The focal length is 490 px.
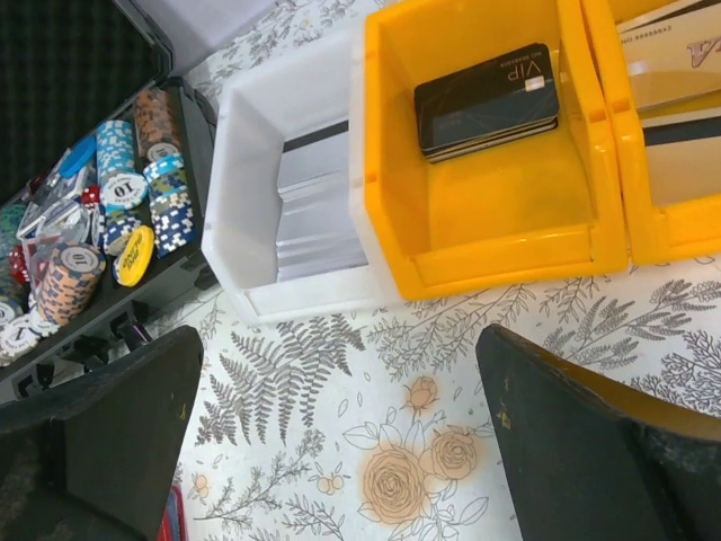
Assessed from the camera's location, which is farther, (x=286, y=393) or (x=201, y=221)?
(x=201, y=221)

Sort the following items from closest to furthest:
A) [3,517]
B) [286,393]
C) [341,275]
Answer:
[3,517] < [341,275] < [286,393]

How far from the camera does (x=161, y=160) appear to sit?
401 mm

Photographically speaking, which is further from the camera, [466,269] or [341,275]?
[341,275]

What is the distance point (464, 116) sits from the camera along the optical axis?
31.6cm

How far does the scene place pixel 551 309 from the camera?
282mm

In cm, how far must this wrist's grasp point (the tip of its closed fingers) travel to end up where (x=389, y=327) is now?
17.8

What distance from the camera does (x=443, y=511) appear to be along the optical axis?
0.893 feet

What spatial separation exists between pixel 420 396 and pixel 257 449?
12.7 centimetres

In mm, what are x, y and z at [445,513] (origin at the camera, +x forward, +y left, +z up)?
(271, -47, -135)

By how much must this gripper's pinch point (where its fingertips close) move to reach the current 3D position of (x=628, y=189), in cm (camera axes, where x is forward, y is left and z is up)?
(7.4, -12.7, 5.6)

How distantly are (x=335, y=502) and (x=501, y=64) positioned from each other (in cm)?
29.7

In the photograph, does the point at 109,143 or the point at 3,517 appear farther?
the point at 109,143

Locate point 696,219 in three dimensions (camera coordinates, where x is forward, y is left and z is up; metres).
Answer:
(0.225, -0.152, 0.023)

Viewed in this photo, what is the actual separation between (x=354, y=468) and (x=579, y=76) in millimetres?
250

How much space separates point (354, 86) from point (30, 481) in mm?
280

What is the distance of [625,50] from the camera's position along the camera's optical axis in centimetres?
29.5

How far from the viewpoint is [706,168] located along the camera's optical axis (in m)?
0.266

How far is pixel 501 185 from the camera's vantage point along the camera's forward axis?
0.310 meters

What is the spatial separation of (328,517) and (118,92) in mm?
428

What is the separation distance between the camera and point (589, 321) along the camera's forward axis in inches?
10.67

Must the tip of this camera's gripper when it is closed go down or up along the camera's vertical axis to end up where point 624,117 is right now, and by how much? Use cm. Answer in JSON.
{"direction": "up", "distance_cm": 8.6}

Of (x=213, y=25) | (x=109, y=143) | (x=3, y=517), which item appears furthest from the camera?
(x=213, y=25)

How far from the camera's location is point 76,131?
487 millimetres

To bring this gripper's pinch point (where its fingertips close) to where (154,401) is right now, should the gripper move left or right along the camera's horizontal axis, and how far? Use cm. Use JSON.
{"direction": "left", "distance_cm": 4.1}

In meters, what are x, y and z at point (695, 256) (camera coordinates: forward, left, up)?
(0.235, -0.158, 0.007)

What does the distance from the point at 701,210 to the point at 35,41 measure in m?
0.518
